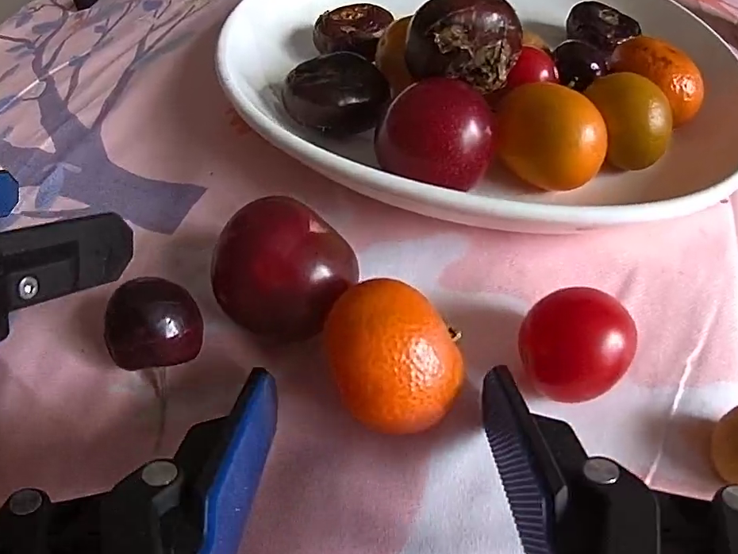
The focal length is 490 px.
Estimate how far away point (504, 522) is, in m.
0.106
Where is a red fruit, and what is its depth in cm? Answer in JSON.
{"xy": [281, 268], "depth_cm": 11.8}
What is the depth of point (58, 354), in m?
0.138
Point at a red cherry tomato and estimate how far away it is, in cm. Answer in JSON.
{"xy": [577, 340], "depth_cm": 11.2}
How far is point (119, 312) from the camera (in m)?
0.123
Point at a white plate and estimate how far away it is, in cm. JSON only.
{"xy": [713, 153], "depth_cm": 15.8}
